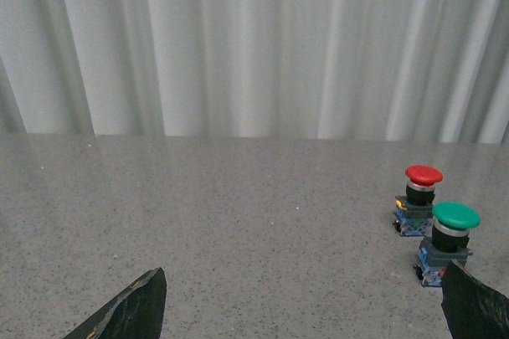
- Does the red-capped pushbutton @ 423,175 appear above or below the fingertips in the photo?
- In the photo, the red-capped pushbutton @ 423,175 is above the fingertips.
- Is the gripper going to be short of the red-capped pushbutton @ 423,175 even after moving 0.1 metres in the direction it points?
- Yes.
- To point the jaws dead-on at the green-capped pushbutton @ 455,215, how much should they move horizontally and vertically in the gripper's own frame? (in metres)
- The alignment correction needed for the green-capped pushbutton @ 455,215 in the tool frame is 0.149 metres to the right and 0.078 metres down.
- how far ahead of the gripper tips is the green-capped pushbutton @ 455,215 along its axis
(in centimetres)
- Around 16.1 centimetres forward.
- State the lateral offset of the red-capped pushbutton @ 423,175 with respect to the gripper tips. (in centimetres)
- From here, 15.6 centimetres to the right.
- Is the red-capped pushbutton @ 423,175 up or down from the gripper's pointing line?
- To aim directly at the red-capped pushbutton @ 423,175, the end effector must shift, in its own frame, down.
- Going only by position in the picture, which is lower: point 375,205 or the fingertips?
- The fingertips are lower in the picture.
